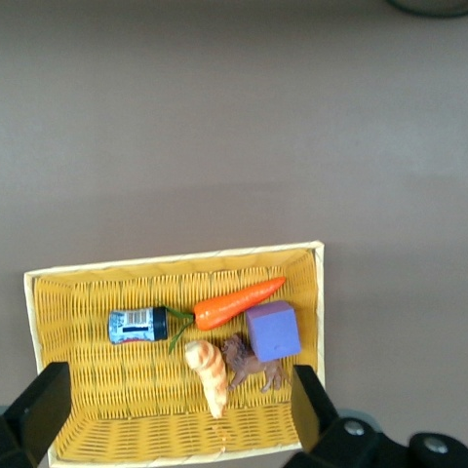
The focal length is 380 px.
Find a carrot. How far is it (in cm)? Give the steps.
Position in the image: (213, 312)
Opposite edges: (195, 319), (279, 287)
Apparent size = √((279 - 195)² + (319 - 287)²) = 90 px
Physical size ≈ 12.7 cm
Distance = focal length × physical size / apparent size = 380 × 12.7 / 90 = 53.6 cm
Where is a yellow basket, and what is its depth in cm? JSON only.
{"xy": [139, 413], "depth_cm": 56.6}
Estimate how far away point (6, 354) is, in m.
0.55
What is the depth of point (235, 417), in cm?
56.4
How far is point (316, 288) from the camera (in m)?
0.49
